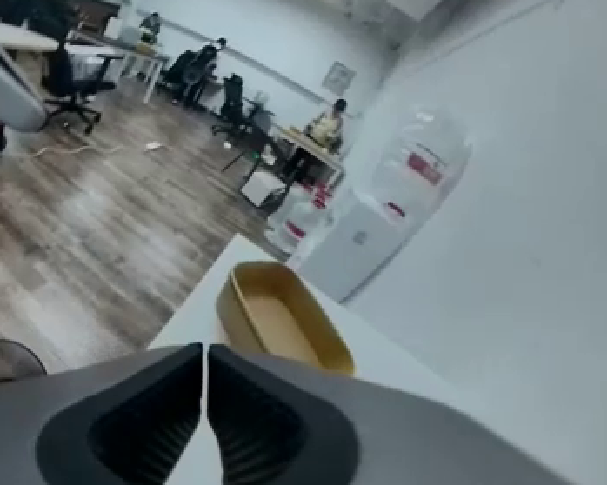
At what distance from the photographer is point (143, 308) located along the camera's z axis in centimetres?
99.4

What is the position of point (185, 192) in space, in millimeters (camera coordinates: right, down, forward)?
(-940, -407, 1942)

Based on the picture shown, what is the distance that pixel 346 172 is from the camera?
3.08 metres

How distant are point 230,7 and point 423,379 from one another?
6006 mm

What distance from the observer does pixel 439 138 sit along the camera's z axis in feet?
3.46

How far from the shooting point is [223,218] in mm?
2041

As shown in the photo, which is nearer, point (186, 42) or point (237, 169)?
point (237, 169)

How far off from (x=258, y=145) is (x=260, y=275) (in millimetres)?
2499

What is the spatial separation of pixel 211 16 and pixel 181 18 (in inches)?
26.10

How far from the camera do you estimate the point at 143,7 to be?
3.58 metres

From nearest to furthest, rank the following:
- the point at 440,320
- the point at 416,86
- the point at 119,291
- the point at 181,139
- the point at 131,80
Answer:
1. the point at 440,320
2. the point at 119,291
3. the point at 416,86
4. the point at 181,139
5. the point at 131,80

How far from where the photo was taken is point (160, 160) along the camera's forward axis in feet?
6.78

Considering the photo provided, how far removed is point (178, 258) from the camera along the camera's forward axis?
1.37 metres

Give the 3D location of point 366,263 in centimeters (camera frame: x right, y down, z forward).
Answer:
(27.9, 9.3, 122.7)

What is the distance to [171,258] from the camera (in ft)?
4.36

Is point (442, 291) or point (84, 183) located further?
point (84, 183)

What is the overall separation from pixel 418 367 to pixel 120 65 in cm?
265.8

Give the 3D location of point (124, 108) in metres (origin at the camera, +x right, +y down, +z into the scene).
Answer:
(-2.145, -1.700, 2.480)

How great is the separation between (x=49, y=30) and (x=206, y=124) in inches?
130.44

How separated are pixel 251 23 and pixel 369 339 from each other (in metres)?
5.67

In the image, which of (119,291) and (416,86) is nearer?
(119,291)

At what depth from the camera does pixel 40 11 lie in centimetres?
74.3

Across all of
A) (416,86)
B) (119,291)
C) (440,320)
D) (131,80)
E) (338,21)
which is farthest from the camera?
(338,21)
